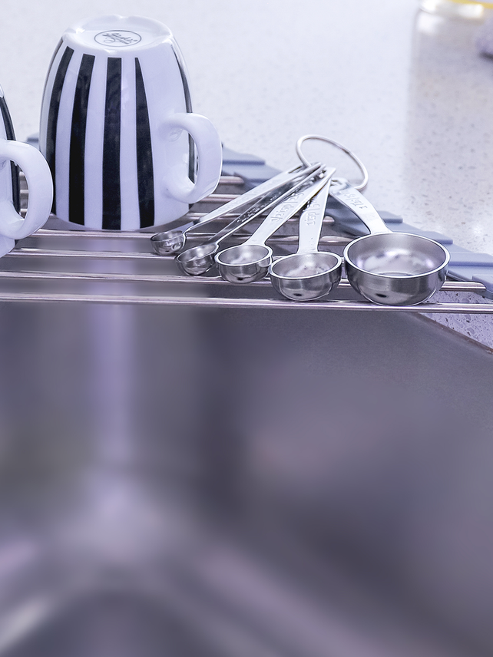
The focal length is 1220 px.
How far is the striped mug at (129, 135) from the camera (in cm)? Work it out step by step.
Edges: (129, 17), (129, 230)
Actual size across the view ≈ 10.6 cm
Apparent size = 230 − 17 = 213 px
Distance from the camera = focal length × actual size ÷ apparent size = 1220 × 10.6 ÷ 213 = 60.7 cm
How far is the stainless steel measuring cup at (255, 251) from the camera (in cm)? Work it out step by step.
Edges: (217, 266), (335, 168)
Actual size across the view ≈ 7.6 cm
Apparent size = √((335 − 217)² + (266 − 168)²) = 153 px
Distance from the camera = focal length × actual size ÷ apparent size = 1220 × 7.6 ÷ 153 = 60.6 cm
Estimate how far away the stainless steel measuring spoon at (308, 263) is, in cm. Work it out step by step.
Edges: (334, 171), (271, 279)
Actual size across the view ≈ 6.0 cm
Apparent size = √((334 − 271)² + (279 − 171)²) = 125 px
Distance from the camera = focal length × actual size ÷ apparent size = 1220 × 6.0 ÷ 125 = 58.6 cm
